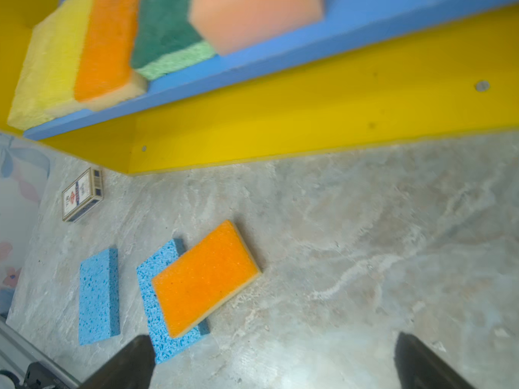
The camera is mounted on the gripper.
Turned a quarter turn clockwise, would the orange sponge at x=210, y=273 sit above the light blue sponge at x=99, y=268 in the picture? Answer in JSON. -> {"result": "no"}
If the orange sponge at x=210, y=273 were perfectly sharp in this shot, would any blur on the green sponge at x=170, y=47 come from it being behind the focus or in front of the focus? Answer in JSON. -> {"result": "in front of the focus"}
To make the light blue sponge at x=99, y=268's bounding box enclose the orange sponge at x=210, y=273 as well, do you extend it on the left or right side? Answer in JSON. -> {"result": "right"}
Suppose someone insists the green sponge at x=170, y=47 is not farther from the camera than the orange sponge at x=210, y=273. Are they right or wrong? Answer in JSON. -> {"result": "right"}
